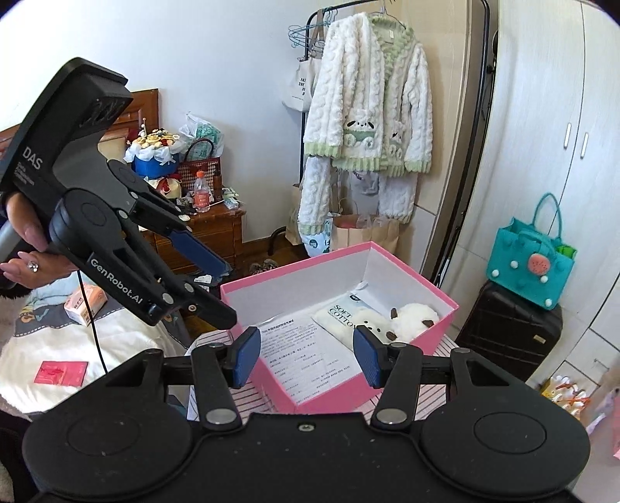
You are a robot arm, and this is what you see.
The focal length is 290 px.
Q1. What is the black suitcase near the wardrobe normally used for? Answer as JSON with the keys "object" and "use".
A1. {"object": "black suitcase", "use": "carrying clothes and belongings when travelling"}

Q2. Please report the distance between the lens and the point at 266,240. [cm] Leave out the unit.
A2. 179.5

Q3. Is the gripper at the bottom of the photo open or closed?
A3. It is open.

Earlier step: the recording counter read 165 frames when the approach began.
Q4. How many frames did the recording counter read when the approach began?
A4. 165 frames

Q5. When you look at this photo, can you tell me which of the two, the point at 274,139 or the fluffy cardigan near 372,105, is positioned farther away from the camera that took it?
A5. point at 274,139

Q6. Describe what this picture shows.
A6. A gripper faces an open pink-edged box holding white plush items and a printed sheet in a bedroom, with another black gripper-like device held by a person on the left and clothes hanging on a rack behind.

